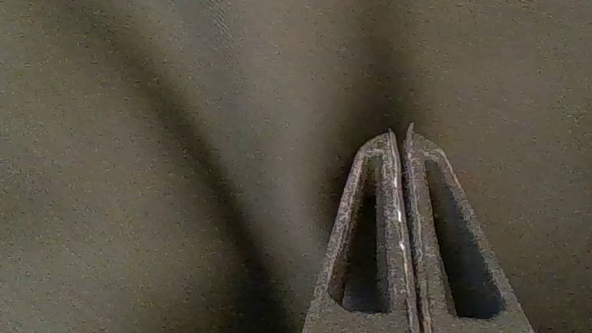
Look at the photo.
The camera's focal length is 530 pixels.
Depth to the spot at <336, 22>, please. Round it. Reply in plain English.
Around 15 cm.
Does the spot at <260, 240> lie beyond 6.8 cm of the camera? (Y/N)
Y
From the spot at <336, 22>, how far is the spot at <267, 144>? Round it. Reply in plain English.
Best guess: 4 cm.
